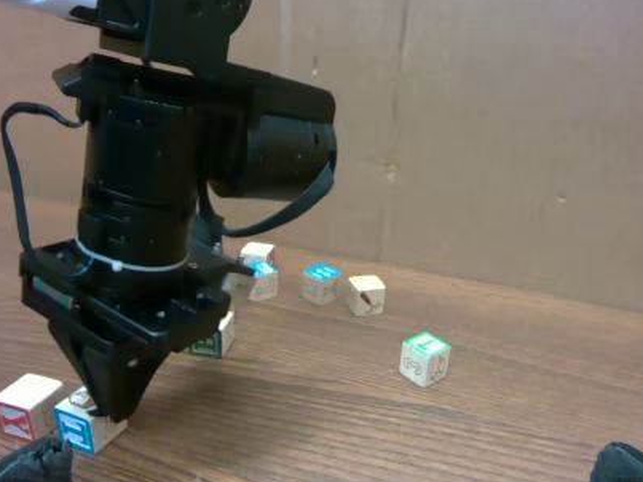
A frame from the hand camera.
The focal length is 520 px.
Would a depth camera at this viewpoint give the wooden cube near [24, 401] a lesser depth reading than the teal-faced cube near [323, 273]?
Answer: Yes
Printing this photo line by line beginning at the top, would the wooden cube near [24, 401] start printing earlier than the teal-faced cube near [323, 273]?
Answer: No
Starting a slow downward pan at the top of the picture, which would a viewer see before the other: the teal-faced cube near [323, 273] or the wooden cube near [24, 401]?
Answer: The teal-faced cube
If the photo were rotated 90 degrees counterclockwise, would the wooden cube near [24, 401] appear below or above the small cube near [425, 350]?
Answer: Below
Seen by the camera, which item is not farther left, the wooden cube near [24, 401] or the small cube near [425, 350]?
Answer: The small cube
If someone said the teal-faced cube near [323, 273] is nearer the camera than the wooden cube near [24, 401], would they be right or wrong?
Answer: Wrong
